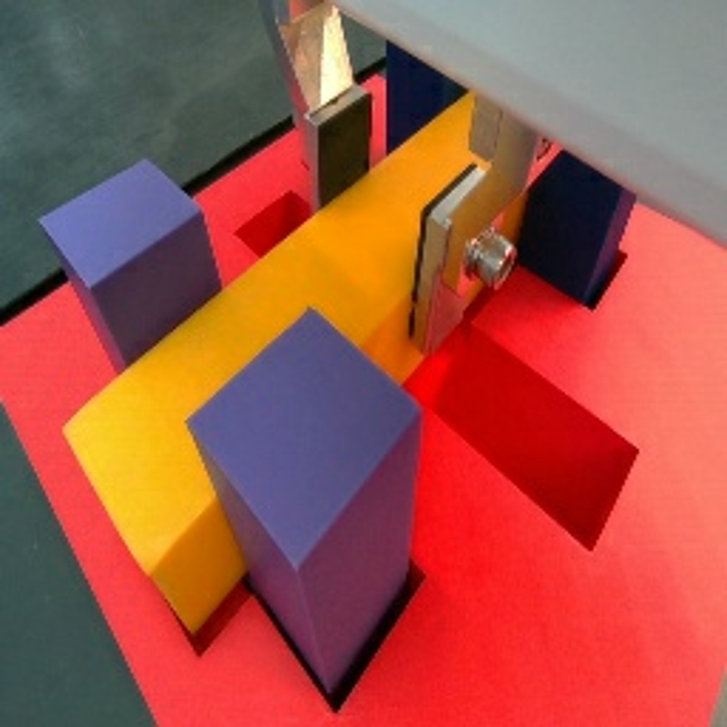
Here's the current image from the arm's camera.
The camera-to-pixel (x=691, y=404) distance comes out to 14.2 cm.
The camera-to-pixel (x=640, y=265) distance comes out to 17.6 cm.
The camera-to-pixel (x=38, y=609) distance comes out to 17.0 cm.
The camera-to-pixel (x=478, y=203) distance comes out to 10.6 cm.
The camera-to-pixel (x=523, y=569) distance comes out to 11.8 cm.
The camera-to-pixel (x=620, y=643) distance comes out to 10.8 cm.
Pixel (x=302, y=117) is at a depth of 12.8 cm.
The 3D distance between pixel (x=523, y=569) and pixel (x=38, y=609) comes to 17.8 cm.
